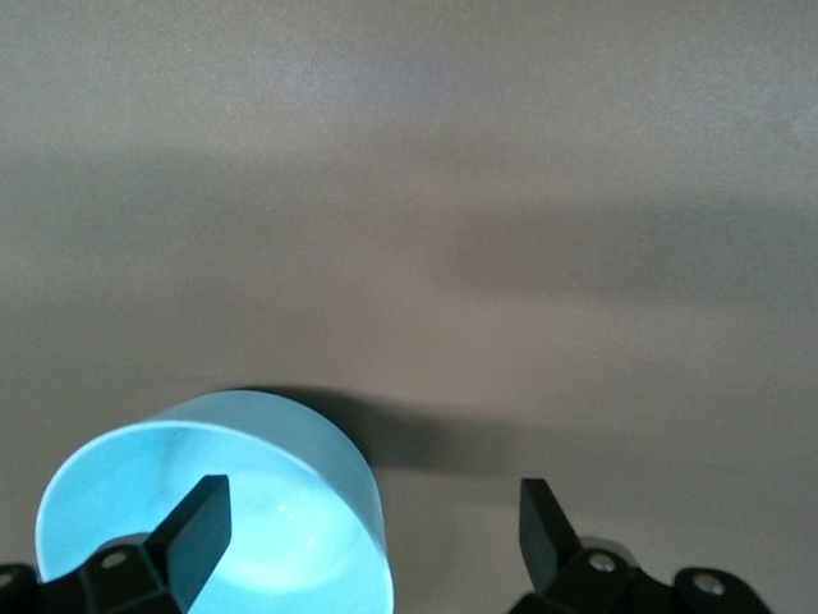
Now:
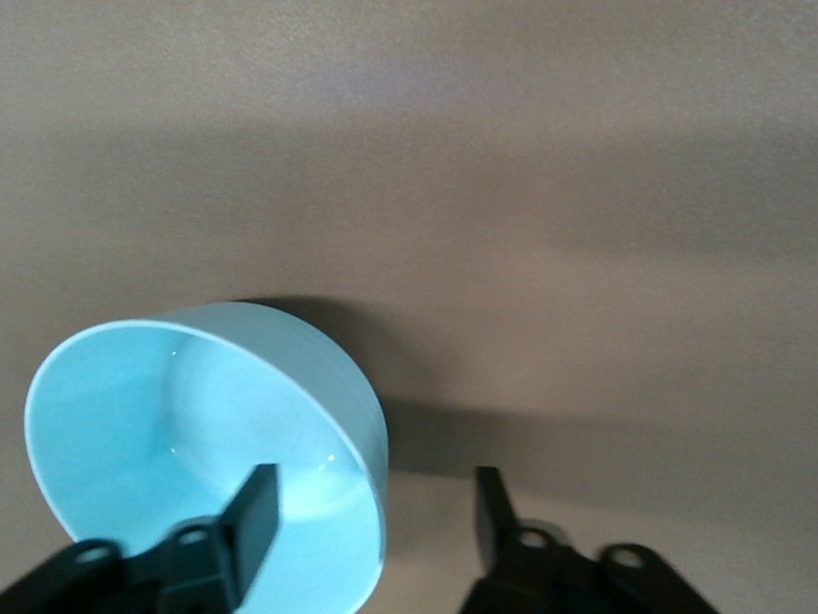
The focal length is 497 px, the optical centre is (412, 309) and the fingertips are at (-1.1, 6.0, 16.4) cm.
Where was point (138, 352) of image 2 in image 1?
[135, 455]
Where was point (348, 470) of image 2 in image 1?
[344, 533]
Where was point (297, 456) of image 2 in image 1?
[294, 527]
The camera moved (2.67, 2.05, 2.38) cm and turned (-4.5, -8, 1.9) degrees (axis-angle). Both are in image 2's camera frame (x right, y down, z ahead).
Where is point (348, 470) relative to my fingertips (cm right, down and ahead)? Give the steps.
Same point in image 1: (344, 533)
Lens distortion: small
Without the rotation = (344, 533) rotated by (4.5, 8, -1.9) degrees = (421, 487)
Parallax in x = 421 - 348 = 73 px
Pixels from centre = 421 - 412 = 9 px
Depth = (focal length · move right - pixels from centre · move ahead) / parallax = (497 · 2.67 - 9 · 2.38) / 73 = (1326.99 - 21.42) / 73 = 1305.57 / 73 = 17.9 cm
Right of the camera = (x - centre x) · depth / focal length = (348 - 412) · 17.9 / 497 = -2.3 cm
Down from the camera = (y - centre y) · depth / focal length = (470 - 309) · 17.9 / 497 = 5.8 cm
Offset = (right, down, depth) - fingertips = (-2.3, 5.8, 17.9) - (-1.1, 6.0, 16.4) = (-1.2, -0.2, 1.5) cm
If I closed now, would that point be between the fingertips? no
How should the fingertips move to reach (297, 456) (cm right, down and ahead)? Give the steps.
Same point in image 1: (294, 527)
Lens distortion: small
Without the rotation = (294, 527) rotated by (4.5, 8, -1.9) degrees = (374, 480)
Parallax in x = 374 - 297 = 77 px
Pixels from centre = 374 - 412 = -38 px
Depth = (focal length · move right - pixels from centre · move ahead) / parallax = (497 · 2.67 - (-38) · 2.38) / 77 = (1326.99 - (-90.44)) / 77 = 1417.43 / 77 = 18.4 cm
Right of the camera = (x - centre x) · depth / focal length = (297 - 412) · 18.4 / 497 = -4.3 cm
Down from the camera = (y - centre y) · depth / focal length = (456 - 309) · 18.4 / 497 = 5.4 cm
Offset = (right, down, depth) - fingertips = (-4.3, 5.4, 18.4) - (-1.1, 6.0, 16.4) = (-3.2, -0.6, 2.0) cm
If I closed now, would that point be between the fingertips? no
